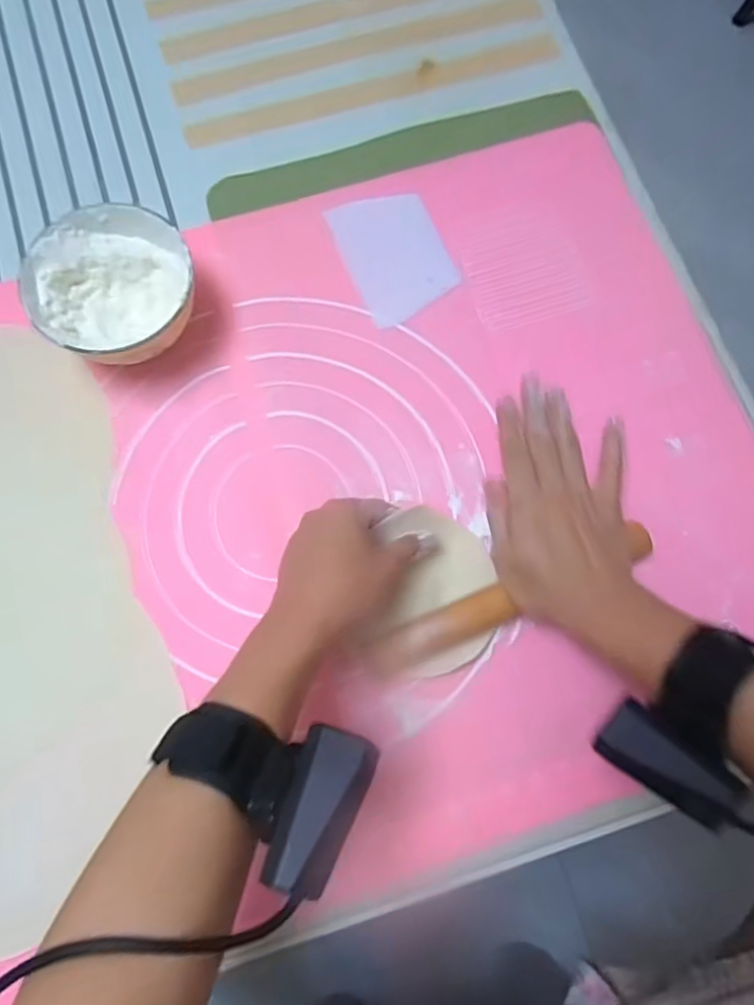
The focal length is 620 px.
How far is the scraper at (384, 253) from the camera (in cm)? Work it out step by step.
Edge pixels: (352, 201), (413, 317)
Actual span ~ 10.6 cm
Span in the image = sqrt((413 - 352)**2 + (317 - 201)**2) = 131 px
Distance from the camera = focal length * actual span / span in the image = 620 * 10.6 / 131 = 50.2 cm
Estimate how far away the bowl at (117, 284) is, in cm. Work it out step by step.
Edge pixels: (18, 284), (194, 284)
Actual span ~ 13.2 cm
Span in the image = 194 - 18 = 176 px
Distance from the camera = focal length * actual span / span in the image = 620 * 13.2 / 176 = 46.5 cm
